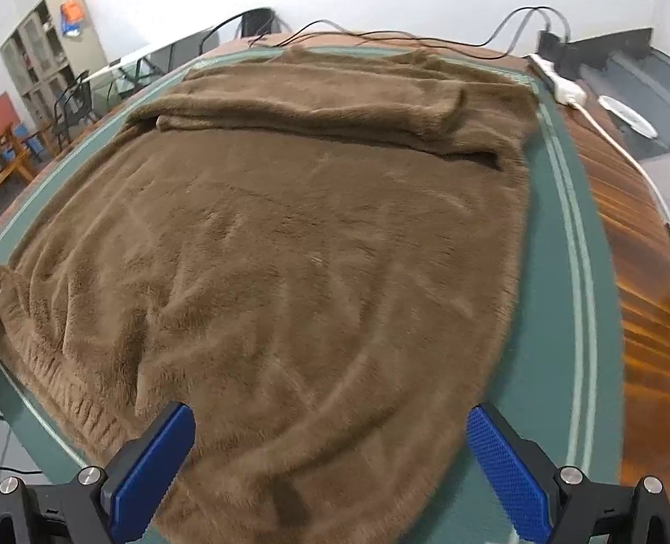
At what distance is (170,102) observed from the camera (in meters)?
0.359

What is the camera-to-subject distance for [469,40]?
1535 millimetres

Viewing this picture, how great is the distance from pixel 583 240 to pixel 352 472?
24.9 centimetres

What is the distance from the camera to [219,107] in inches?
13.02

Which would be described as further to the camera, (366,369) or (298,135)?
(298,135)

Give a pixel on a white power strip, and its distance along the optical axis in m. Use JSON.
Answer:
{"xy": [563, 84], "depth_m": 0.403}

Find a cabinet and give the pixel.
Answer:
(49,47)

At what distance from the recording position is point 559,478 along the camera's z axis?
2.24 inches

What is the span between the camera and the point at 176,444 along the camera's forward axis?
3.32 inches

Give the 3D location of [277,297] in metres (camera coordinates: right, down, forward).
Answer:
(-0.034, 0.015, 0.195)

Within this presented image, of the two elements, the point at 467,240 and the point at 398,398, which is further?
the point at 467,240

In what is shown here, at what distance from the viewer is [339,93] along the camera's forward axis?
0.336 metres

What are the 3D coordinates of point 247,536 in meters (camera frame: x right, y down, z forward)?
(-0.040, 0.119, 0.113)

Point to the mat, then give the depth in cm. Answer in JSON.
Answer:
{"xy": [563, 229], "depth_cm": 23.0}

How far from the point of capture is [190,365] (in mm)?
170

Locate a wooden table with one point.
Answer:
[649, 318]

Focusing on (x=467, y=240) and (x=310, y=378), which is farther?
(x=467, y=240)

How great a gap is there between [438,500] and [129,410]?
0.171 metres

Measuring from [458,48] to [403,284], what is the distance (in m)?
0.661

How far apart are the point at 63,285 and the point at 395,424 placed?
10.99 inches

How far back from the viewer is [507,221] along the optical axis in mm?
222
